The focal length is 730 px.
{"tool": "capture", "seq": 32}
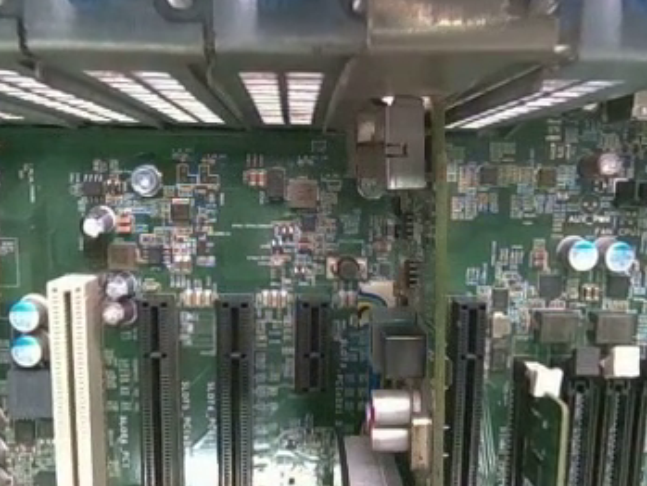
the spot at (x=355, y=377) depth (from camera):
19.6 cm
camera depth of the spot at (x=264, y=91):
11.7 cm
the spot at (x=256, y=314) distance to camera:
19.4 cm
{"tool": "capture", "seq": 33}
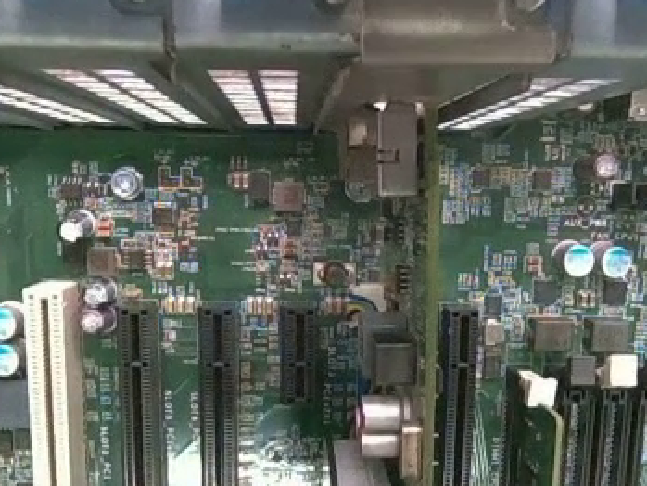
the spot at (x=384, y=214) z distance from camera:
18.3 cm
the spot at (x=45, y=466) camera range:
17.6 cm
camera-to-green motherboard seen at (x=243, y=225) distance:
18.6 cm
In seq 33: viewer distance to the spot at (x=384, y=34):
7.7 cm
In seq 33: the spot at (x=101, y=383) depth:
18.7 cm
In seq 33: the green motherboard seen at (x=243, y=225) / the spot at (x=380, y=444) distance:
7.3 cm
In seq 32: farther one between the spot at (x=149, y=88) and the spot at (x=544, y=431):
the spot at (x=544, y=431)
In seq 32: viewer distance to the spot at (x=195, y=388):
19.5 cm
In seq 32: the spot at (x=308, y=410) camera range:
19.6 cm
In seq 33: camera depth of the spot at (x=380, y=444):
13.6 cm
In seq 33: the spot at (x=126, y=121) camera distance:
16.6 cm
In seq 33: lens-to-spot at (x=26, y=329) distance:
17.3 cm
